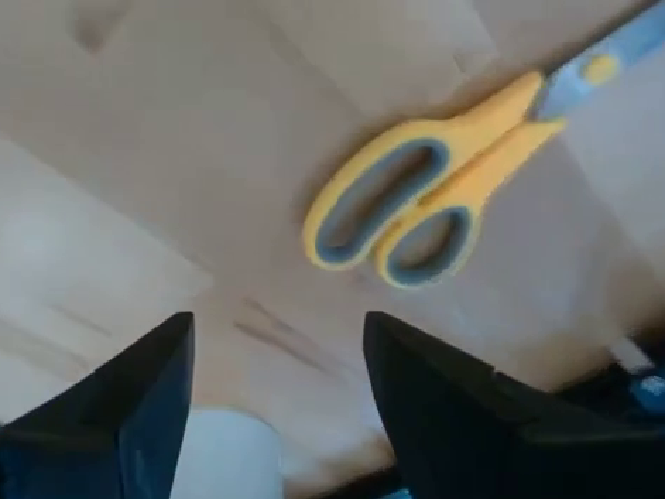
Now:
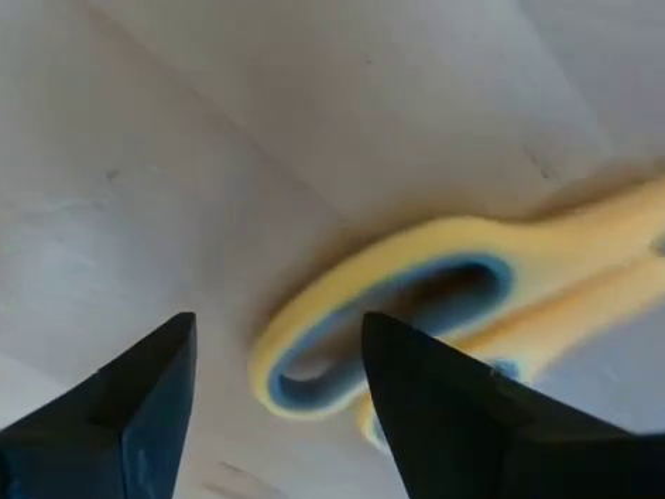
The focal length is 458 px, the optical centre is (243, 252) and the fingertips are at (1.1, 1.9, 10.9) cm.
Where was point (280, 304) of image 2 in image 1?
[319, 187]
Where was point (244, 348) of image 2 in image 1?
[297, 222]
